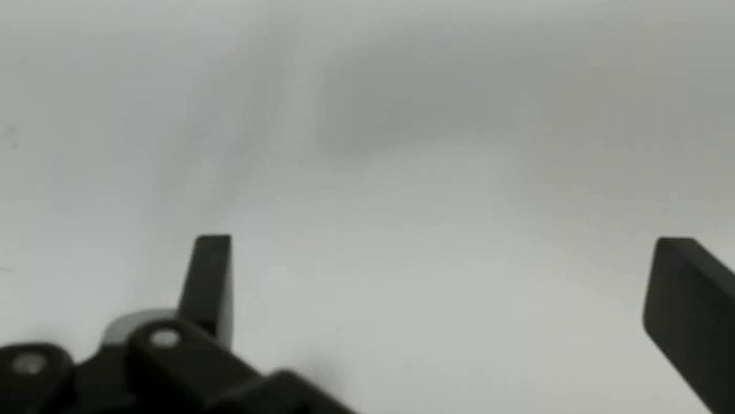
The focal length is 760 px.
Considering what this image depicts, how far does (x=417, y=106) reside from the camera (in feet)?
0.811

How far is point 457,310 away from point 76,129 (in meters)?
0.137

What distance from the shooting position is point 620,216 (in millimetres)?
280

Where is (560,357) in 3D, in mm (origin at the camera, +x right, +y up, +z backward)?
(68, -53, -281)

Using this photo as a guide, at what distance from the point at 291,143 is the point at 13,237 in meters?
0.086

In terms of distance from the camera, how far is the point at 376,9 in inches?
9.34

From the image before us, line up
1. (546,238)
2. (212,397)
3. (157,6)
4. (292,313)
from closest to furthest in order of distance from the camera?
(212,397) → (157,6) → (292,313) → (546,238)

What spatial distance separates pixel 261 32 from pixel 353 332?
0.101m

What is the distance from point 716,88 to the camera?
11.21 inches

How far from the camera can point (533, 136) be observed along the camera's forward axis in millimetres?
263

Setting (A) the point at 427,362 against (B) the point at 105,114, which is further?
(A) the point at 427,362

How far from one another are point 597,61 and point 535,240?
65 millimetres

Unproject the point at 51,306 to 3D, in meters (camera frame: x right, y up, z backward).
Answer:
(-0.093, -0.029, -0.219)

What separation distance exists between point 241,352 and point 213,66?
0.090 metres

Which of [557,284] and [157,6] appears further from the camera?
[557,284]

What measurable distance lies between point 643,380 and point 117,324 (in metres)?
0.192

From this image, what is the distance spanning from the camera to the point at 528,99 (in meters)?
0.260

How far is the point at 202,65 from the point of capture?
22.2 cm

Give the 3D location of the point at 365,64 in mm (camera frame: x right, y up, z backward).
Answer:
(-1, 45, -239)

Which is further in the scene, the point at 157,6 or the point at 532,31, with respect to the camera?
the point at 532,31

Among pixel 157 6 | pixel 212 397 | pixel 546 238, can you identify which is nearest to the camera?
pixel 212 397

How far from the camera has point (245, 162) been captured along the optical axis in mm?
231

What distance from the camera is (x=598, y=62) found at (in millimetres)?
267
